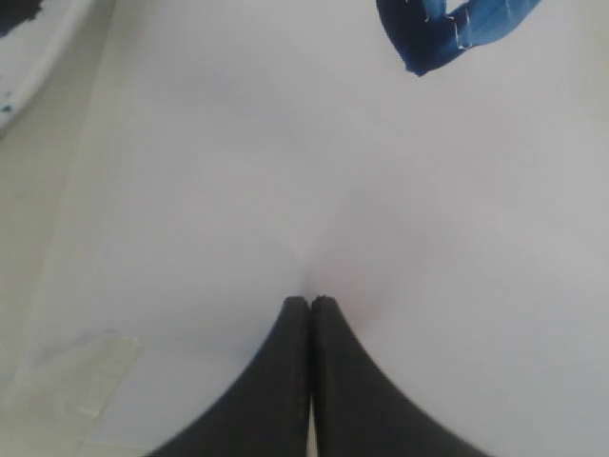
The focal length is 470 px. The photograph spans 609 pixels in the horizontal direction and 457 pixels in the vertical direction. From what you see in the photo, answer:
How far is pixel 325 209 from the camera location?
5.27 inches

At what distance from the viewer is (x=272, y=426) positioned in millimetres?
65

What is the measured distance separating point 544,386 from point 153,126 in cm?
14.0

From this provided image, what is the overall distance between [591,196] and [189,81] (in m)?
0.13

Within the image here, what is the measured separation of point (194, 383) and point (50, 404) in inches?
1.33

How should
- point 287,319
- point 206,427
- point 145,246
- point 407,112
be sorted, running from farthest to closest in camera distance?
point 407,112
point 145,246
point 287,319
point 206,427

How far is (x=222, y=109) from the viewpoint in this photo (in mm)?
129

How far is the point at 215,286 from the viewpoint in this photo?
12.5 cm

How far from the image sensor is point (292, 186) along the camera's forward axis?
132mm

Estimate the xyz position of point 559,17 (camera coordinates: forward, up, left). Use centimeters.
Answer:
(15.9, 6.4, -8.6)

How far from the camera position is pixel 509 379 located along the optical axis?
0.472ft

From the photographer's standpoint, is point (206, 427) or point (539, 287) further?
point (539, 287)

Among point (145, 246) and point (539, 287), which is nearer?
point (145, 246)

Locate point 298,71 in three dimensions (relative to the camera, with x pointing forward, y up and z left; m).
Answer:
(0.135, 0.039, 0.001)

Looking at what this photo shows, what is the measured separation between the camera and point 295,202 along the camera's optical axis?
13.2cm

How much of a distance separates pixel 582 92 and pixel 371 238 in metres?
0.09

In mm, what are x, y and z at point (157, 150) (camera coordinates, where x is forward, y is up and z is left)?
(124, 15, 39)

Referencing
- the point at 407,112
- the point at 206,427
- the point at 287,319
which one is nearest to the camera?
the point at 206,427

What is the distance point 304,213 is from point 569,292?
0.298 ft

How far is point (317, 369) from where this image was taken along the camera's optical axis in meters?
0.09

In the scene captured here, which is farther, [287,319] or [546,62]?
[546,62]

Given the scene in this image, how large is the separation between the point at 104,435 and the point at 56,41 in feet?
0.30

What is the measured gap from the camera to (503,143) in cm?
15.0
